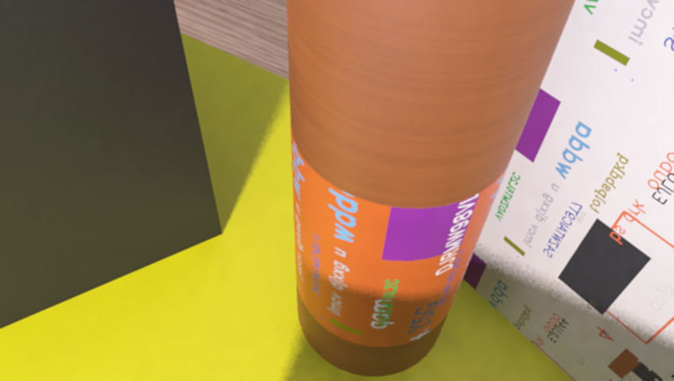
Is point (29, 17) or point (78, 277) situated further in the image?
point (78, 277)

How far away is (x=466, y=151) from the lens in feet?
0.586

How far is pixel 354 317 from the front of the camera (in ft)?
0.878

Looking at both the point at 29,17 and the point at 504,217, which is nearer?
the point at 29,17

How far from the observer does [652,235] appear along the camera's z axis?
230 millimetres

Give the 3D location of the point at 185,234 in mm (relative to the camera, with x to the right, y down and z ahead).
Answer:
(-94, 27, 355)

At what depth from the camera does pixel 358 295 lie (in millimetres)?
251

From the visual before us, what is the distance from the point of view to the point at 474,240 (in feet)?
0.787

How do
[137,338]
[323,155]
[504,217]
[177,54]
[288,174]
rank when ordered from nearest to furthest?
[323,155], [177,54], [504,217], [137,338], [288,174]

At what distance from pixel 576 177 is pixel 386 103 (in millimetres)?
123

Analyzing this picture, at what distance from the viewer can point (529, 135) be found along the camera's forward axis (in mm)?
256

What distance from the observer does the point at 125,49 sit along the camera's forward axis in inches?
9.65

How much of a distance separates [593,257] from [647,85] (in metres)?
0.092

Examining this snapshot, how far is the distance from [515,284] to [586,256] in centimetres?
6.0

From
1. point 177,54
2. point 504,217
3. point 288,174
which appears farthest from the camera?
point 288,174

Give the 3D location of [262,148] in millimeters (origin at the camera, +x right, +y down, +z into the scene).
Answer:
(-55, -32, 424)

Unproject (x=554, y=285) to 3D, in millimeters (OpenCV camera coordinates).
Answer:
(111, 49, 293)

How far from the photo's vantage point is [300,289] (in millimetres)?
297

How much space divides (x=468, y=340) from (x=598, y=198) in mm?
129

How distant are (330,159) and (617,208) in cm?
12.7

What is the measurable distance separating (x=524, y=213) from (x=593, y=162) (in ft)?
0.181

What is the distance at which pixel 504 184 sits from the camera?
28.5 cm
